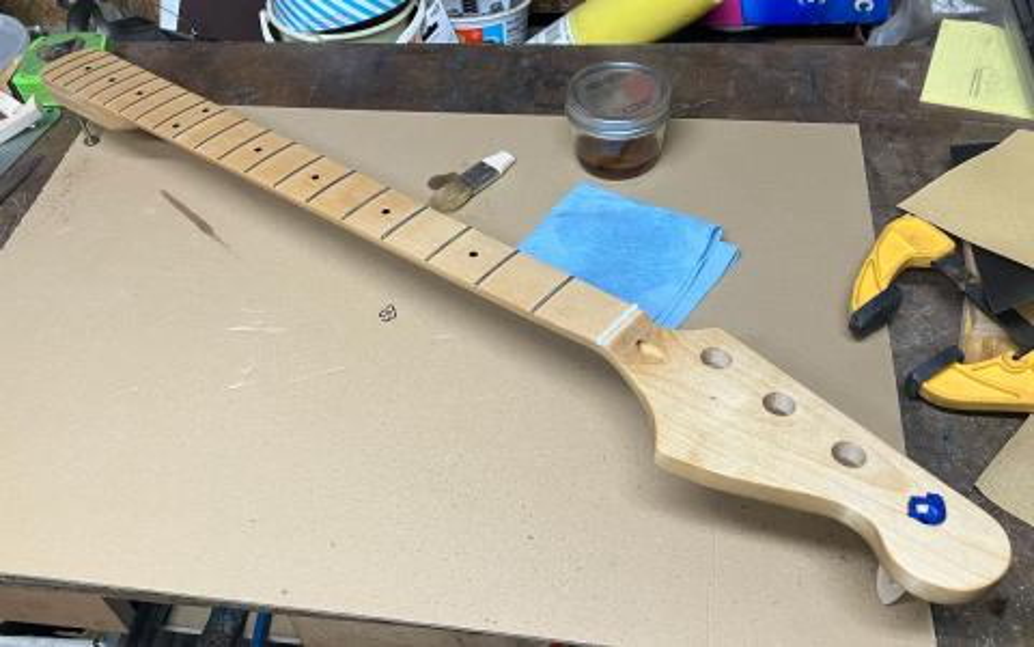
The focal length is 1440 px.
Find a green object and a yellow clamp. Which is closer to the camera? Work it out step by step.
Green object: pixel (37, 63), depth ≈ 139.6 cm
Yellow clamp: pixel (888, 268), depth ≈ 111.5 cm
Compare the depths: 111.5 < 139.6
Answer: yellow clamp
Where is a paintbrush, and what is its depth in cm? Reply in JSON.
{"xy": [466, 182], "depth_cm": 123.5}
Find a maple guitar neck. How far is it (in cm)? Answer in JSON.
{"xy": [658, 363], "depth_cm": 99.9}
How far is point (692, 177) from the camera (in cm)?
124.0
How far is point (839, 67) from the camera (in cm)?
135.1
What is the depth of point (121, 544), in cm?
102.6
